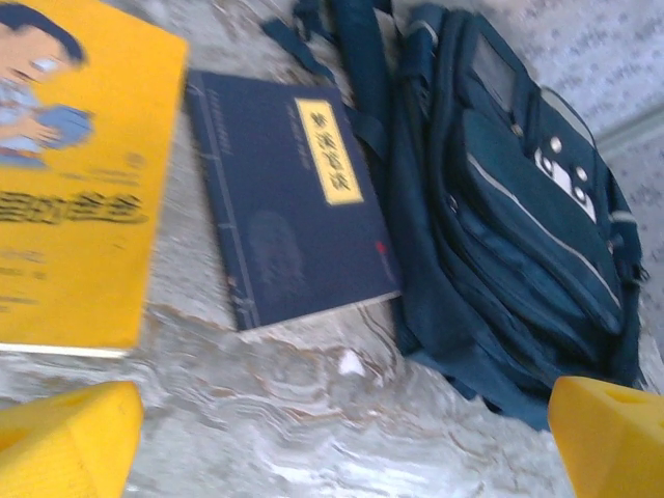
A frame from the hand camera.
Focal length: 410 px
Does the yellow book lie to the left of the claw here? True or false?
true

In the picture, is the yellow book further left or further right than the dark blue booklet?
left

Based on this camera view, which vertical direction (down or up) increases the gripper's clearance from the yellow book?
down

